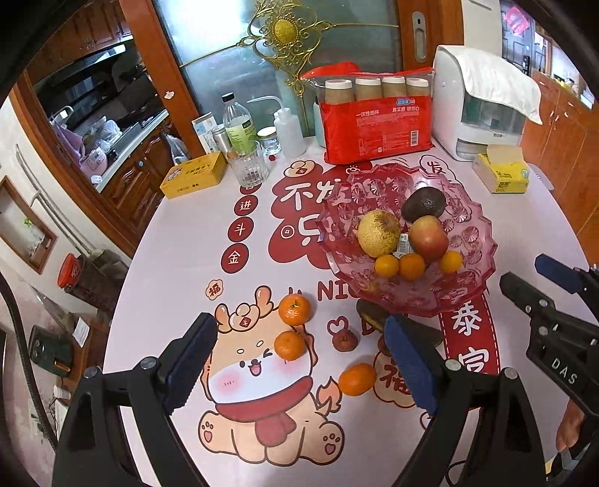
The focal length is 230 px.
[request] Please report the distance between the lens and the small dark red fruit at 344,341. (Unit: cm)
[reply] 26.4 cm.
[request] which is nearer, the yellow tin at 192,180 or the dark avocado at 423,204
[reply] The dark avocado is closer.
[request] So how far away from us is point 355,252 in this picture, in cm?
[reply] Roughly 33.4 cm from the viewpoint.
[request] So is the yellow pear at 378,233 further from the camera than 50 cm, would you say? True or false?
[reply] false
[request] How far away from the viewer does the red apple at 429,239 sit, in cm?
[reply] The camera is 28.3 cm from the red apple at 429,239.
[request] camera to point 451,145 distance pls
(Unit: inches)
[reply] It's about 16.5 in away.
